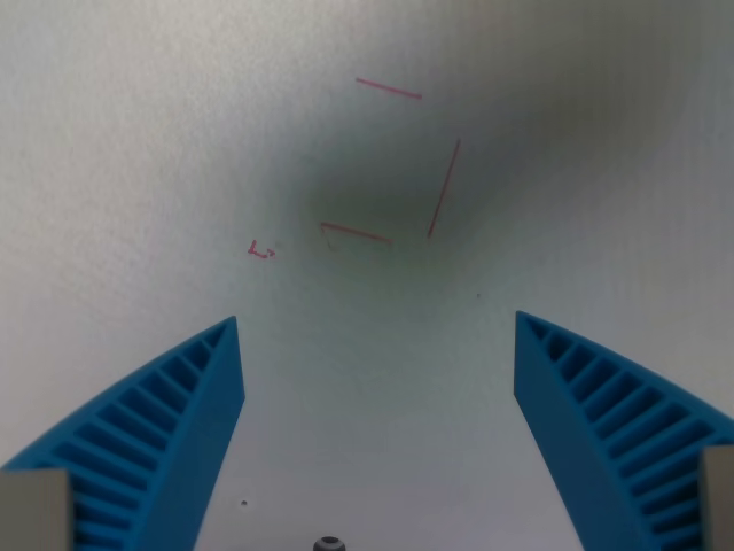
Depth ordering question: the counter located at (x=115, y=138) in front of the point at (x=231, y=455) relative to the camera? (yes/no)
yes
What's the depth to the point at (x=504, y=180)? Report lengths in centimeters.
31.7 cm
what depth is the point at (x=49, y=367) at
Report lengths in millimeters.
358 mm
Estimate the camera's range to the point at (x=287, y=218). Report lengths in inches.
12.8 in
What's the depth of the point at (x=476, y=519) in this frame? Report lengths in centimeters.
40.2 cm
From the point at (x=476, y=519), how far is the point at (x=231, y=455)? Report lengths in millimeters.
145 mm
